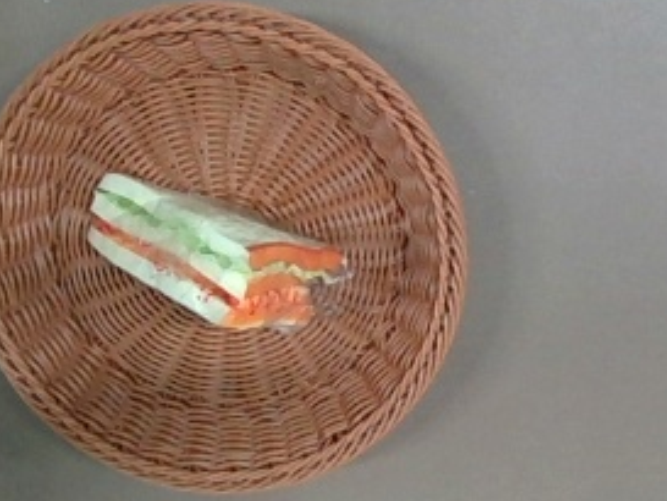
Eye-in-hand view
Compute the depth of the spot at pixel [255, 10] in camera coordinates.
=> The depth at the spot at pixel [255, 10] is 22 inches.
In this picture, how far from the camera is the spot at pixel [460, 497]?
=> Looking through the camera, the spot at pixel [460, 497] is about 25 inches away.
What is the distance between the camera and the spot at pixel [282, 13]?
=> The depth of the spot at pixel [282, 13] is 22 inches.
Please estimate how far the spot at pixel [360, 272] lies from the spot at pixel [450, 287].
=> The segment joining the spot at pixel [360, 272] and the spot at pixel [450, 287] has a length of 3 inches.
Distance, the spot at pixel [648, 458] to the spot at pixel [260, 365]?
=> The actual distance between the spot at pixel [648, 458] and the spot at pixel [260, 365] is close to 11 inches.
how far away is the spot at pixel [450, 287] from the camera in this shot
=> From the viewpoint of this photo, the spot at pixel [450, 287] is 22 inches away.
